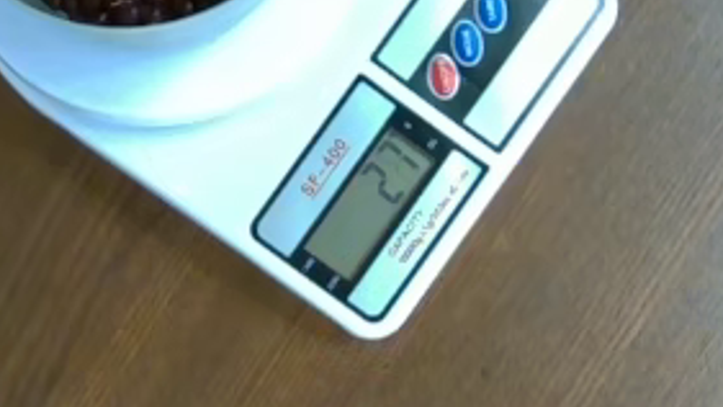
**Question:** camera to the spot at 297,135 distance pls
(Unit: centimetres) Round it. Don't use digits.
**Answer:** Twenty-nine centimetres.

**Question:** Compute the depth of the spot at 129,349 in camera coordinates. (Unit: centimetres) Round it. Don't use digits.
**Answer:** Thirty centimetres.

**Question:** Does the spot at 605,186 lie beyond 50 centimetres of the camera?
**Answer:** No.

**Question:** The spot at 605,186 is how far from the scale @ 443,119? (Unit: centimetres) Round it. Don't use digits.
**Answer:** Seven centimetres.

